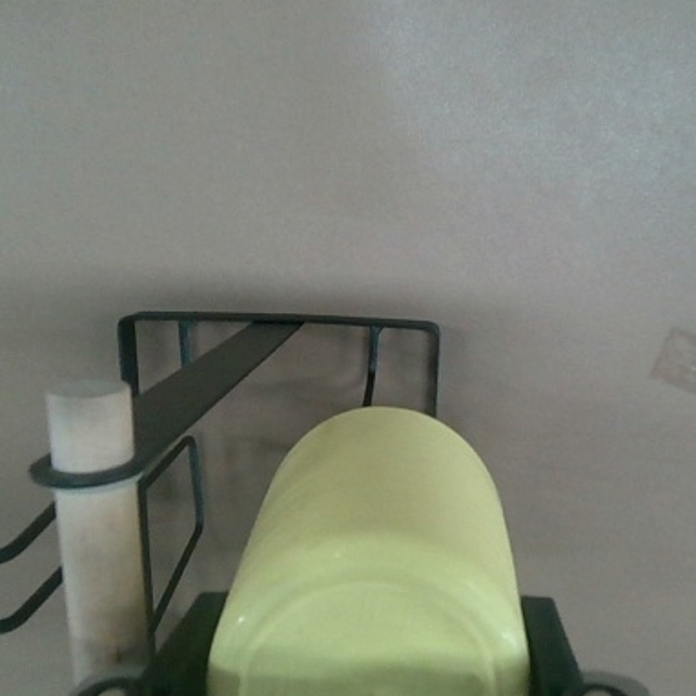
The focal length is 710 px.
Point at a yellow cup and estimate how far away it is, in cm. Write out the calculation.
Position in the image: (368, 662)
Edges: (225, 607), (518, 607)
Size in the image = 518 - 225 = 293 px
Physical size ≈ 5.2 cm
Depth = focal length * physical size / size in the image = 710 * 5.2 / 293 = 12.6 cm
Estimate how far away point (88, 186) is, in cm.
28.4
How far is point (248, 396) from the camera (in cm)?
30.2
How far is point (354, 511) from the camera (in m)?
0.13
